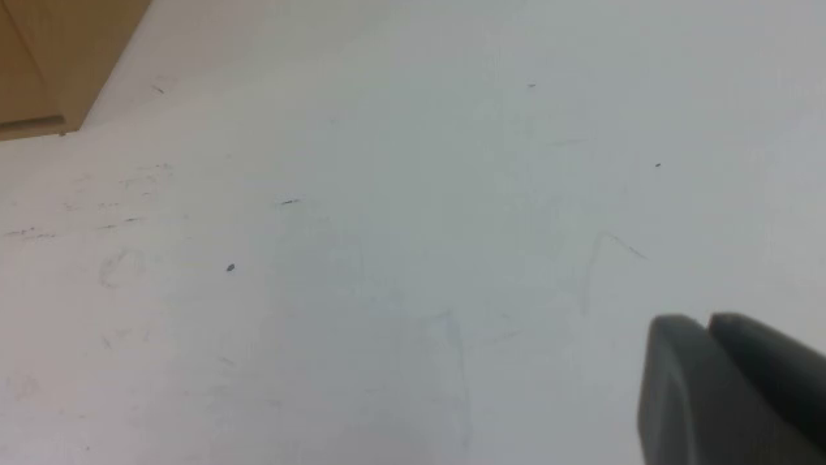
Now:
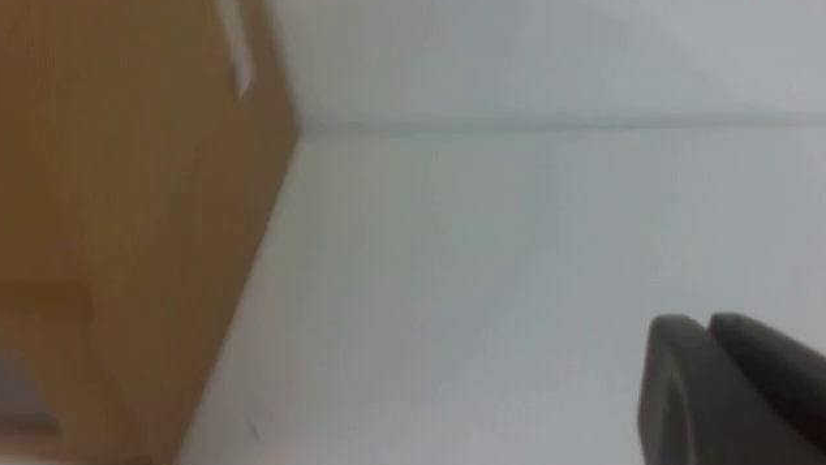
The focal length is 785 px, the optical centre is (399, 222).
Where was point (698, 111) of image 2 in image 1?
out of view
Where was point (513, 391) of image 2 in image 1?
[399, 17]
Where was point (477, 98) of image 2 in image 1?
out of view
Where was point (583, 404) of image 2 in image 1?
[464, 12]
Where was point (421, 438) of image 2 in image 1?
[310, 58]
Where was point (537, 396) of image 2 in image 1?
[421, 16]
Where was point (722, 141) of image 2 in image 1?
out of view
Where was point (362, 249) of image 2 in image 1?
out of view
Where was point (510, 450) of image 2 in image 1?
[394, 50]
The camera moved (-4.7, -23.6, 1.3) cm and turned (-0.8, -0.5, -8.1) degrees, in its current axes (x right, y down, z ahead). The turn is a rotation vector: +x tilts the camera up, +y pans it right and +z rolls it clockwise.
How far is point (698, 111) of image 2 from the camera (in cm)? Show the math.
Same point in image 1: out of view, so can't triangulate
Depth ≈ 64.4 cm
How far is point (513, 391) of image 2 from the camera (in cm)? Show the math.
Same point in image 1: (399, 17)
Lens distortion: small
Corrected for the turn = (399, 17) rotated by (0.8, 0.5, 8.1) degrees = (436, 8)
Parallax in y = 8 − 391 = -383 px
Pixels from centre = 8 − 222 = -214 px
Depth = (focal length × move down − pixels from centre × move ahead) ÷ parallax = (785 × (-23.6) − (-214) × 1.3) ÷ (-383) = (-18526 − (-278.2)) ÷ (-383) = -18247.8 ÷ (-383) = 47.6 cm
